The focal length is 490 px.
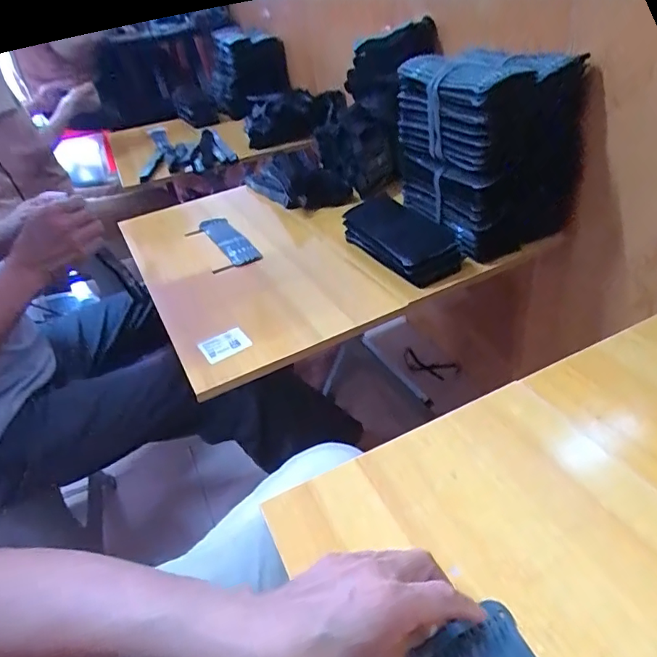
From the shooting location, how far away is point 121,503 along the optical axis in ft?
3.681

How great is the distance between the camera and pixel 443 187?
73.8 centimetres

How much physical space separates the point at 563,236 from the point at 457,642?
25.03 inches

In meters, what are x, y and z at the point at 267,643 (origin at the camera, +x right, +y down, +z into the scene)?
(-0.035, 0.183, 0.284)

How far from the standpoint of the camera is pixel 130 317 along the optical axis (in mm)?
1014

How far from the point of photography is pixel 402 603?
0.952 feet

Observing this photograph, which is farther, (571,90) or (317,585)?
(571,90)

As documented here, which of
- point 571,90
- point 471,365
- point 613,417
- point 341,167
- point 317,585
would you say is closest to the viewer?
point 317,585

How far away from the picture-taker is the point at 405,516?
1.337 ft

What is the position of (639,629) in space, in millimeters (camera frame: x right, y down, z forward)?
(214, 207, 337)

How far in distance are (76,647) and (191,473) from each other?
30.46 inches

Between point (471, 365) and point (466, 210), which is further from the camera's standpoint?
point (471, 365)

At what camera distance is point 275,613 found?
298 millimetres

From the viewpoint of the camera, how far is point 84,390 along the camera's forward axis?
28.25 inches

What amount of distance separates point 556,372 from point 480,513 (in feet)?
0.669

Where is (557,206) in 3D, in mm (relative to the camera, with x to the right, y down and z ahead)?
(344, -184, 736)

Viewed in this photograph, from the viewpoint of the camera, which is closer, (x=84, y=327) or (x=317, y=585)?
(x=317, y=585)

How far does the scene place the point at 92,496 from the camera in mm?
1104

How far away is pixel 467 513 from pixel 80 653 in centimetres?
29.3

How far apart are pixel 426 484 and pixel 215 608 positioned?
0.659 feet

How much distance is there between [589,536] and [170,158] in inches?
49.75

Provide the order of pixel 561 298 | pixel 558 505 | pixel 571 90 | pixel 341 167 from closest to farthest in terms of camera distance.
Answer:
pixel 558 505 < pixel 571 90 < pixel 561 298 < pixel 341 167

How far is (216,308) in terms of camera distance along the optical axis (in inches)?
32.21
